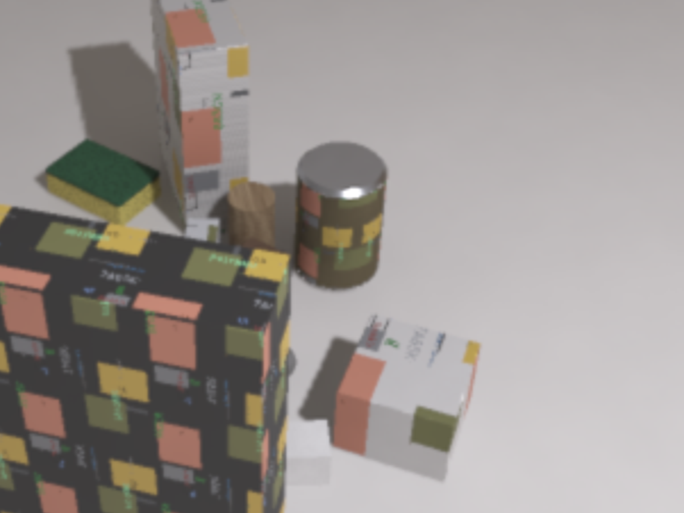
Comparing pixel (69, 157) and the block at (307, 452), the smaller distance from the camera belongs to the block at (307, 452).
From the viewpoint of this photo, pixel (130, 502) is 631 mm away.
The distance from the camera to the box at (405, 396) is 804 mm.
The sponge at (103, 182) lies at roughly 1018 mm from the camera.
